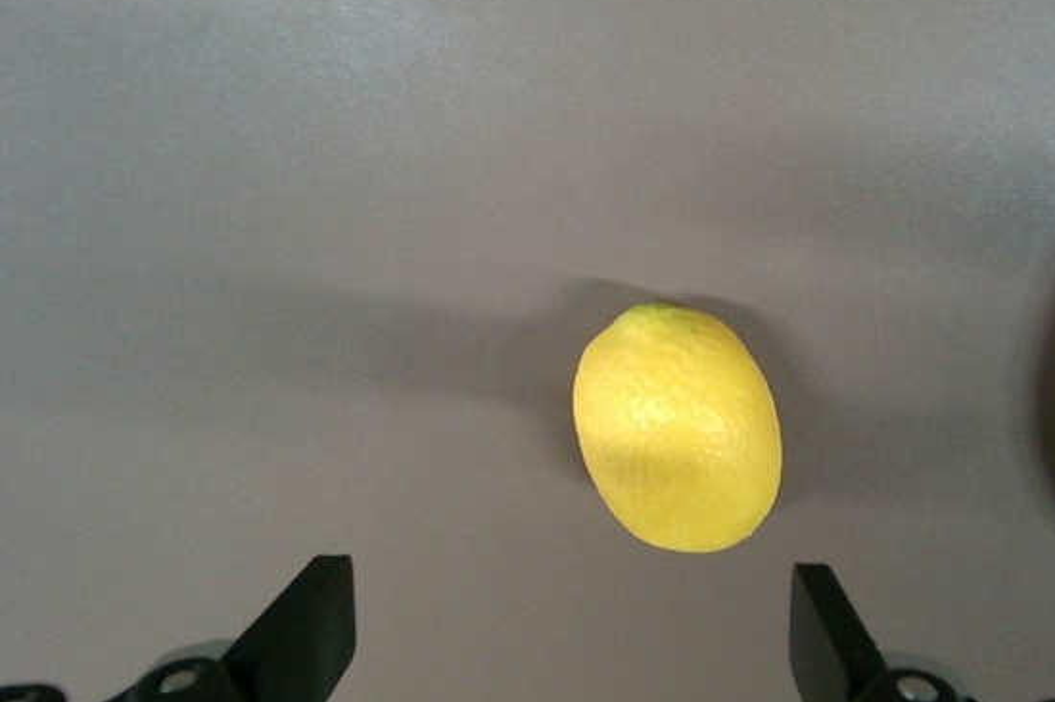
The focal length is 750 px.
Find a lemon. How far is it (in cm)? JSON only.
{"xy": [672, 396], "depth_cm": 21.2}
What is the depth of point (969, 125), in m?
0.24
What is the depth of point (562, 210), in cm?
25.6
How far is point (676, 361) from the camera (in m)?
0.21
